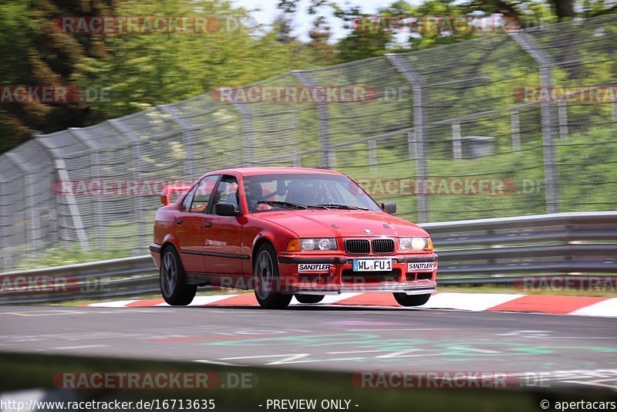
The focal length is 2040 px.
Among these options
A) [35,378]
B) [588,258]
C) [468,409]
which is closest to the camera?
[468,409]

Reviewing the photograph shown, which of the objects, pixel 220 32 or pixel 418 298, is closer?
pixel 418 298

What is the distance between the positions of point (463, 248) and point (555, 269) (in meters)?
2.07

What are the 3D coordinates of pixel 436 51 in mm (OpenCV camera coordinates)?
(1607, -1947, 25641)

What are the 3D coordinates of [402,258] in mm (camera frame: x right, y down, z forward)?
(901, 497, 19422)

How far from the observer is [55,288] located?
3347 cm

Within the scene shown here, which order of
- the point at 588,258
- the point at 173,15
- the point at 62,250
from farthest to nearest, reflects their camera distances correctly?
the point at 173,15
the point at 62,250
the point at 588,258

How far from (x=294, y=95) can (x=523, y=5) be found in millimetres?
28713

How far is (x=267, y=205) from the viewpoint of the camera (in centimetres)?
2089

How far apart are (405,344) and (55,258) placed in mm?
28670

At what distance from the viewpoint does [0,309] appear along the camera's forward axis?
18953 millimetres

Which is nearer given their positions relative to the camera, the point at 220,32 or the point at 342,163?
the point at 342,163

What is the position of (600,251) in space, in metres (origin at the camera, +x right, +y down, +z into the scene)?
(3.14, 0.49, 21.91)

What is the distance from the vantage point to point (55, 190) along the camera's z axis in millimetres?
37531

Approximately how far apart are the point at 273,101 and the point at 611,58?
822 cm

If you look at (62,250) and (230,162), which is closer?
(230,162)

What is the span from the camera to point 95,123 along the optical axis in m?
62.2

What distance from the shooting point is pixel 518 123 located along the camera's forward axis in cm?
2461

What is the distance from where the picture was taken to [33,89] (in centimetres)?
6309

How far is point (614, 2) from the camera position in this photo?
5362 cm

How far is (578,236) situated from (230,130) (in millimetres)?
9619

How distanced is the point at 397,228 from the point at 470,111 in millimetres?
5317

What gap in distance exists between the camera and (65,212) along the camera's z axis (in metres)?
37.7
